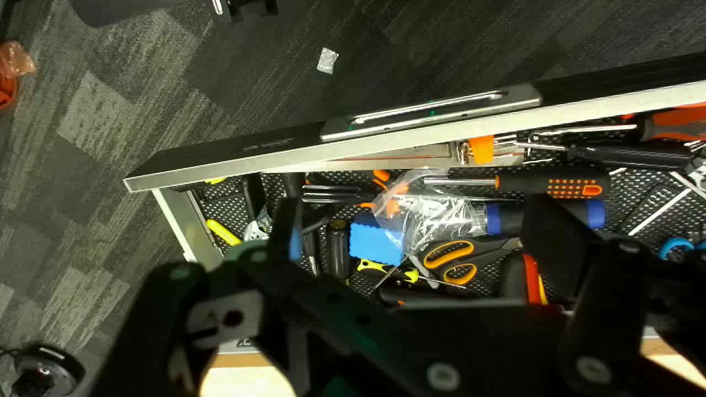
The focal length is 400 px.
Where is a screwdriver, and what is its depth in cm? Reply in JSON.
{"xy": [565, 182], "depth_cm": 40.5}
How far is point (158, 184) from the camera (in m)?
0.45
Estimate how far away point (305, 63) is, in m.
1.15
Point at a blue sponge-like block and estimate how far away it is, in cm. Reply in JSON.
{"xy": [373, 247], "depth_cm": 47.8}
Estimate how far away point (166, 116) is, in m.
1.29
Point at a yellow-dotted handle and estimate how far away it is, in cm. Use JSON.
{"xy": [217, 227], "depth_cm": 52.5}
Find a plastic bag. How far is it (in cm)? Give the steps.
Pixel: (425, 211)
Opposite edges: (378, 221), (464, 197)
Size in pixels = √((464 - 378)² + (221 - 197)²) = 89 px
Physical size ≈ 10.0 cm
Distance = focal length · physical size / size in pixels = 400 · 10.0 / 89 = 44.9 cm
